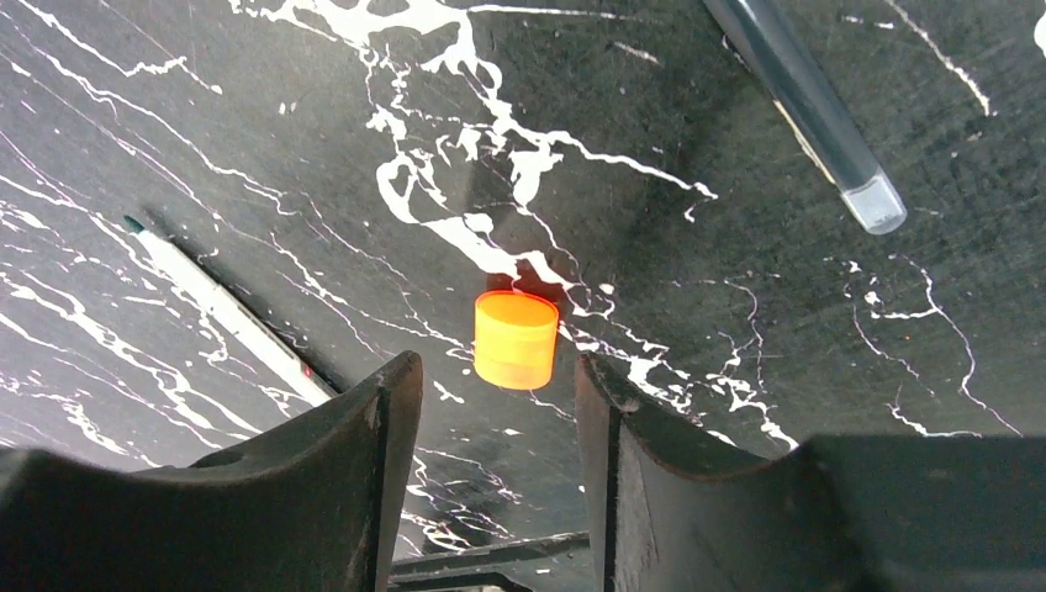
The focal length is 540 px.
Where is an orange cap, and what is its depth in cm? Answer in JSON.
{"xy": [517, 317], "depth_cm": 16.4}
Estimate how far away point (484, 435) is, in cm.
24.2
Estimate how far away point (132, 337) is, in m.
0.238
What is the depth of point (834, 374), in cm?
17.1
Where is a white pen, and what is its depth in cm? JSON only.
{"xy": [212, 296], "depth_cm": 19.4}
